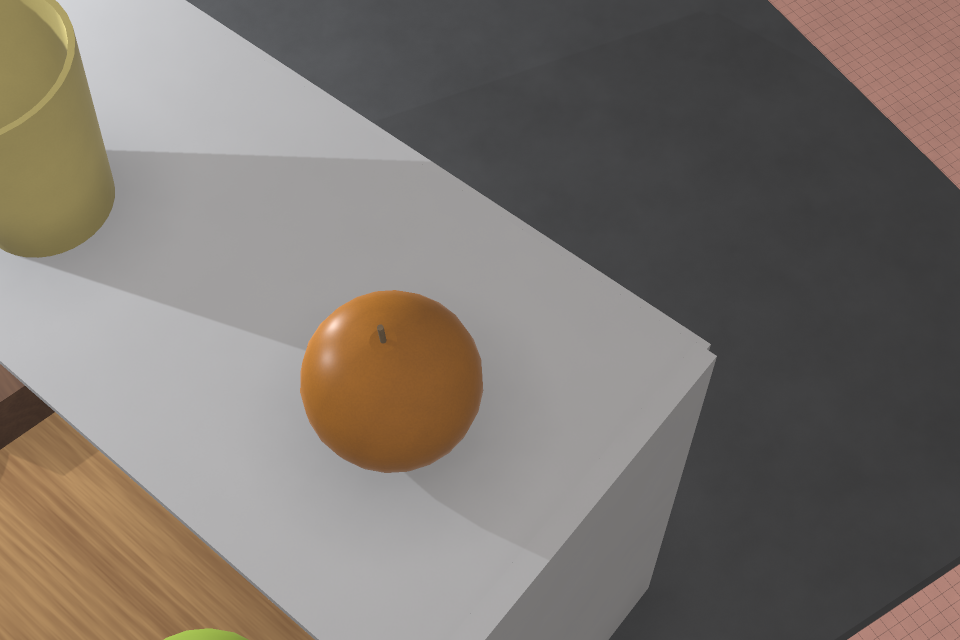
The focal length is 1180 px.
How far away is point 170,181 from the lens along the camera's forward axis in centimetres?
57.0

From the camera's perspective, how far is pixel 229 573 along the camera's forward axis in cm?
63.8

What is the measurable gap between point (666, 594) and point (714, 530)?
0.191 feet

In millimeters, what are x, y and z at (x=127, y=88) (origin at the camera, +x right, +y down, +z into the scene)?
(-180, -118, 601)

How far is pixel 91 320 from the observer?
0.53 m

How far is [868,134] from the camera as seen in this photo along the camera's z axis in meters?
0.99

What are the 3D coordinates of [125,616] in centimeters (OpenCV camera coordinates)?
(-18.9, 15.8, 62.8)

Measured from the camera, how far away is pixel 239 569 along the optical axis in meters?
0.47

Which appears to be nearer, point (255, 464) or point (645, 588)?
point (255, 464)

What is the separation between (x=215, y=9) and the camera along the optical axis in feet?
3.57

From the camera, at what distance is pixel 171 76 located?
0.60 meters

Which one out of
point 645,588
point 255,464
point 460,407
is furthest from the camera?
point 645,588

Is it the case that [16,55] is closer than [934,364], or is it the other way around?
[16,55]

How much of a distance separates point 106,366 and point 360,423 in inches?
5.71

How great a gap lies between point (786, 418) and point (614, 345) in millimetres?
390

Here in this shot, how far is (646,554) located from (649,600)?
0.12 meters

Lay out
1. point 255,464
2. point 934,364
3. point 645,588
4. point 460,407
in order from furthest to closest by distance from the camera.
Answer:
point 934,364, point 645,588, point 255,464, point 460,407

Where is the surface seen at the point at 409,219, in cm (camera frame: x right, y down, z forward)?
(-3.3, -4.7, 55.4)

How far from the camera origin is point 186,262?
0.55 meters

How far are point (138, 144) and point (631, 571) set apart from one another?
36.3 centimetres

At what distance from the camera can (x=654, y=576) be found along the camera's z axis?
0.81 metres

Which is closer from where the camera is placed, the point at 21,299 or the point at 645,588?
the point at 21,299

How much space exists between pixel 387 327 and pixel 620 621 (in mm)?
412
